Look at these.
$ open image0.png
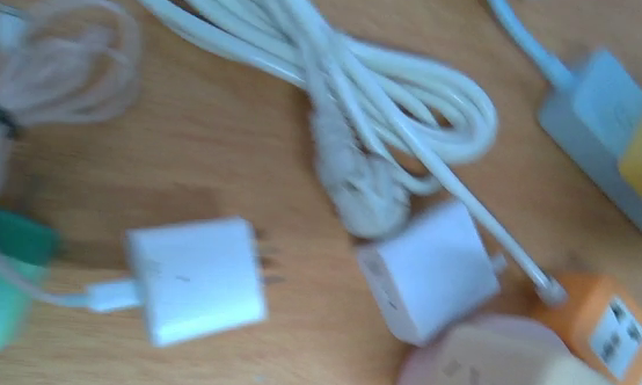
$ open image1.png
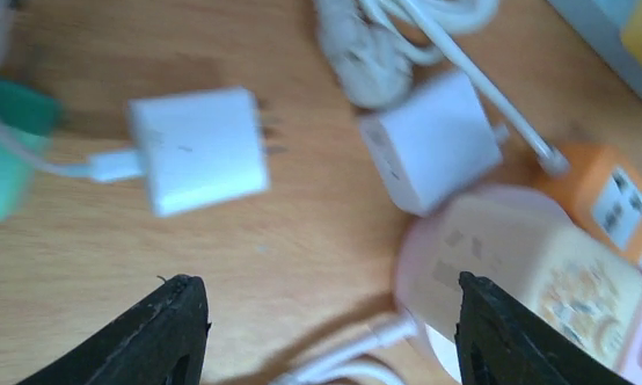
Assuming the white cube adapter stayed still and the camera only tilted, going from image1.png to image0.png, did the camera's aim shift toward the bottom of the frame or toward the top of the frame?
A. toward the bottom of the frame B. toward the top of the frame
B
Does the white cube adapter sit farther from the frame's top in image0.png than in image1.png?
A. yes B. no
A
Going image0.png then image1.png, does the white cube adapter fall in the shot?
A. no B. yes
A
